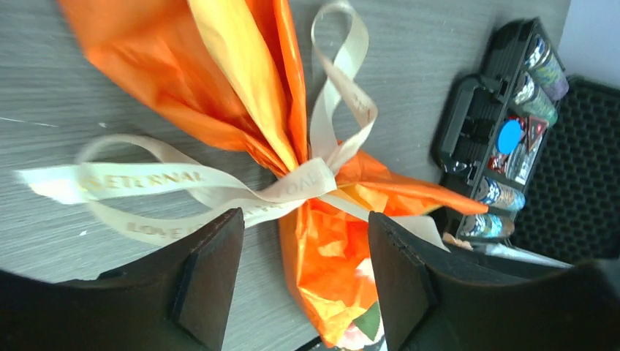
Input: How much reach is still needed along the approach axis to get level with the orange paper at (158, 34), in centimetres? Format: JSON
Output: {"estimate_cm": 10.6}
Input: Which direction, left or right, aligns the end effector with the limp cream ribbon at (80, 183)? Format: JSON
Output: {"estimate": "left"}
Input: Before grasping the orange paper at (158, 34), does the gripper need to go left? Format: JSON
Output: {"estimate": true}
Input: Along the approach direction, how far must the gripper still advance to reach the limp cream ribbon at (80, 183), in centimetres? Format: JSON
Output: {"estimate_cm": 4.2}
